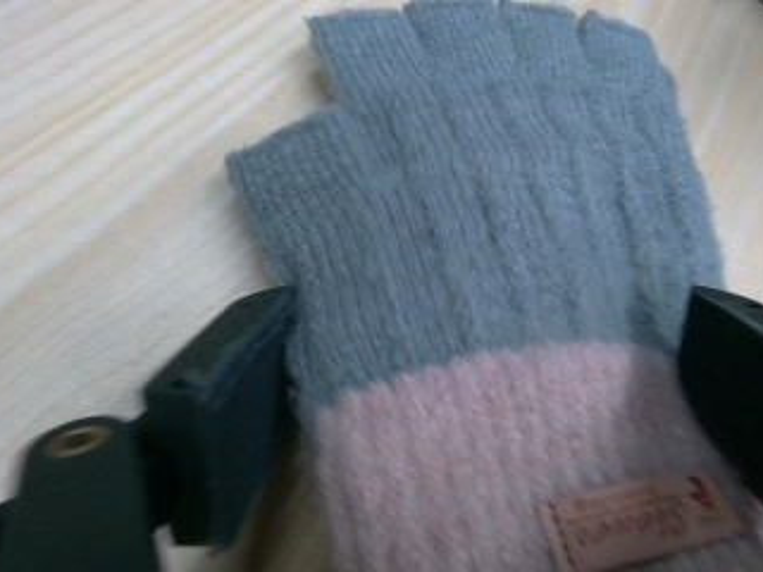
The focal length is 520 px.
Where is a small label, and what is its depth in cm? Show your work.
Position in the image: (621, 525)
Endpoints: (552, 541), (724, 500)
Size in pixels = √((724 - 552)² + (541 - 500)²) = 177 px
Physical size ≈ 2.8 cm
Depth = focal length × physical size / size in pixels = 520 × 2.8 / 177 = 8.2 cm
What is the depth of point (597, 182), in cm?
10.3
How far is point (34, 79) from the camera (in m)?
0.118
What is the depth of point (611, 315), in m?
0.095
